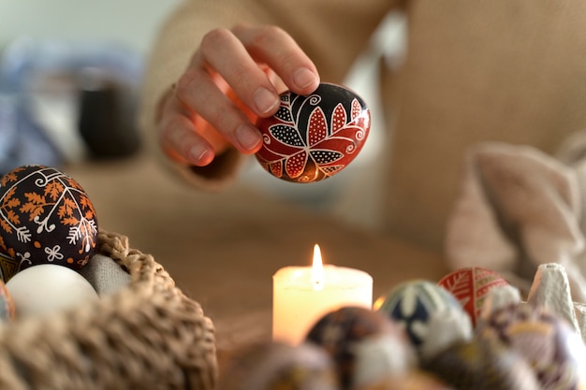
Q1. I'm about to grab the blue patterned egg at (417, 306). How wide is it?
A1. 4 centimeters

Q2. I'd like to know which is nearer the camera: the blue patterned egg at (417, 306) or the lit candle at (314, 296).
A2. The blue patterned egg, it seems.

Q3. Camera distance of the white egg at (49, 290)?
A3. 54 centimeters, roughly.

